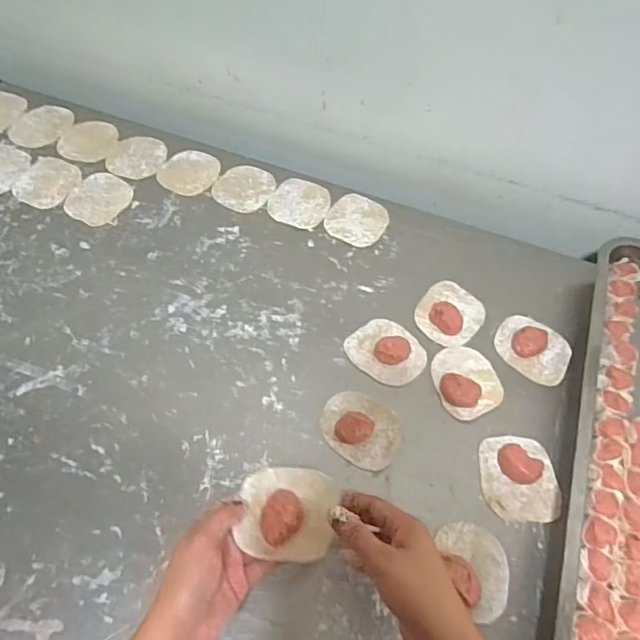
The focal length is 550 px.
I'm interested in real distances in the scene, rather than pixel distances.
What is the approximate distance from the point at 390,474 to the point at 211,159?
1.592ft

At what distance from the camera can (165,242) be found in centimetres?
68.5

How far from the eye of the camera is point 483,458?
0.555 m

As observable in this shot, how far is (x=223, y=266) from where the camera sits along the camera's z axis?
2.192ft

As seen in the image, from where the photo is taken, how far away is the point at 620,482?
517 millimetres

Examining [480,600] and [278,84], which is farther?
[278,84]

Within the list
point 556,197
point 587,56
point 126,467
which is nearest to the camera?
point 126,467

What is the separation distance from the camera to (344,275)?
0.670 meters

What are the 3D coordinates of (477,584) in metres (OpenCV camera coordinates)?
(0.137, 0.230, 0.480)

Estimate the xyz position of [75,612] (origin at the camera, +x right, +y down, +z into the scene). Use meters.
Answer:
(-0.206, 0.246, 0.467)

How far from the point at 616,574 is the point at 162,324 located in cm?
50.5

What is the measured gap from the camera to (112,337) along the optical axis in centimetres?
61.0

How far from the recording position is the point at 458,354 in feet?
2.029

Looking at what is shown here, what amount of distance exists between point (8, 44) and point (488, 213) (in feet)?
2.506

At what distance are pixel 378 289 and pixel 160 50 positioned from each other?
0.455 metres

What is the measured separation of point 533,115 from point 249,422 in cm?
47.7

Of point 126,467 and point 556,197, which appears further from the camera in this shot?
point 556,197

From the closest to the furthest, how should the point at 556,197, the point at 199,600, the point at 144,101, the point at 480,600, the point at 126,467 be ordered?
the point at 199,600 < the point at 480,600 < the point at 126,467 < the point at 556,197 < the point at 144,101

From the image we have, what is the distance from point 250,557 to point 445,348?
30.8 cm

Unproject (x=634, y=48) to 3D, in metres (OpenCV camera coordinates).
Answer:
(0.328, -0.283, 0.571)

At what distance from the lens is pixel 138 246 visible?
2.228ft

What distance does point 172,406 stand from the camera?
56.9cm

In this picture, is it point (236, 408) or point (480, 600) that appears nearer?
point (480, 600)
